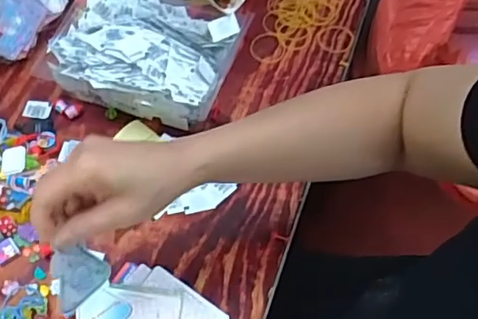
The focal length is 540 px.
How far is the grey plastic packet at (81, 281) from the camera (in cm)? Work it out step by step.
Edges: (69, 246), (69, 317)
Physical size: about 5.9 cm
Size in pixels = 317 - 246 = 71 px
Depth = focal length * physical size / size in pixels = 540 * 5.9 / 71 = 44.9 cm
